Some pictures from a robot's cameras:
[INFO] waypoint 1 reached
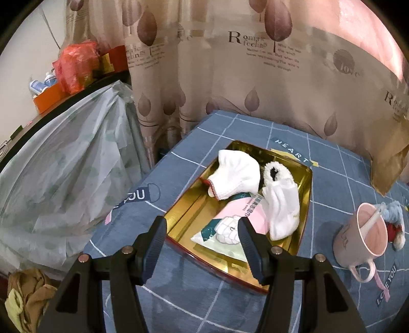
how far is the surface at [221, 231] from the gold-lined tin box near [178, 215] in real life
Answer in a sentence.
The real-world distance between the gold-lined tin box near [178, 215] and the surface at [221, 231] is approximately 7.1 centimeters.

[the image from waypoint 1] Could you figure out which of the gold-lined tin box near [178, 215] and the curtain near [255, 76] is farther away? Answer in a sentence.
Between the gold-lined tin box near [178, 215] and the curtain near [255, 76], the more distant from the lens is the curtain.

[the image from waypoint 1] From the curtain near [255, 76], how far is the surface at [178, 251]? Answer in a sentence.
The vector from the curtain near [255, 76] to the surface at [178, 251] has a length of 48.7 centimeters.

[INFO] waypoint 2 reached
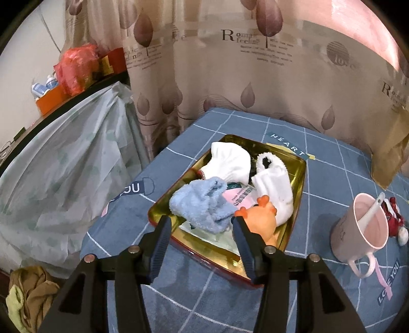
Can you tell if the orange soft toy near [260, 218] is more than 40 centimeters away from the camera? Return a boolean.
false

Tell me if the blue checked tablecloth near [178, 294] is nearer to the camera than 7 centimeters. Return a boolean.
false

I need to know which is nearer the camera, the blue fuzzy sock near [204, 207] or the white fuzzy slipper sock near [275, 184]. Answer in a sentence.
In the depth comparison of the blue fuzzy sock near [204, 207] and the white fuzzy slipper sock near [275, 184], the closer one is the blue fuzzy sock.

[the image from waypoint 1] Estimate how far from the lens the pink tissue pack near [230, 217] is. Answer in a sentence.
The scene depth at the pink tissue pack near [230, 217] is 21.0 centimeters.

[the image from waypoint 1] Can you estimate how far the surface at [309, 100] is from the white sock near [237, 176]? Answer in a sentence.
The 3D distance between the white sock near [237, 176] and the surface at [309, 100] comes to 37.6 centimeters.

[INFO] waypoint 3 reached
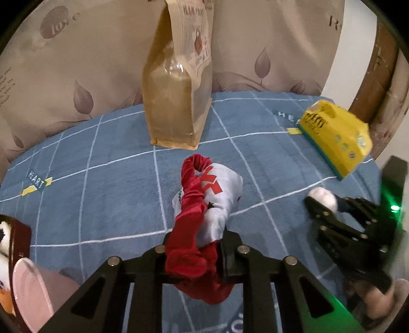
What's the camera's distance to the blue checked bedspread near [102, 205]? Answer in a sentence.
From the viewpoint of this photo, the blue checked bedspread near [102, 205] is 18.1 centimeters away.

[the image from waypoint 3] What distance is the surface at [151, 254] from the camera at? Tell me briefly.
The depth of the surface at [151, 254] is 7.2 centimeters.

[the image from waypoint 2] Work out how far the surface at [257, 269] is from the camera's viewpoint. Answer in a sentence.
Looking through the camera, the surface at [257, 269] is about 6.4 centimeters away.

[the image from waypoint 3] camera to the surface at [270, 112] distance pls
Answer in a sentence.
The estimated depth of the surface at [270, 112] from the camera is 30.6 centimeters.

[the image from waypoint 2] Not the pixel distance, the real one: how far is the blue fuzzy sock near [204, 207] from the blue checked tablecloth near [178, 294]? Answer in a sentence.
The straight-line distance between the blue fuzzy sock near [204, 207] and the blue checked tablecloth near [178, 294] is 12.3 centimeters.

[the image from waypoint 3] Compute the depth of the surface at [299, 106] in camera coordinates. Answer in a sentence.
The distance from the camera to the surface at [299, 106] comes out to 33.6 centimeters.

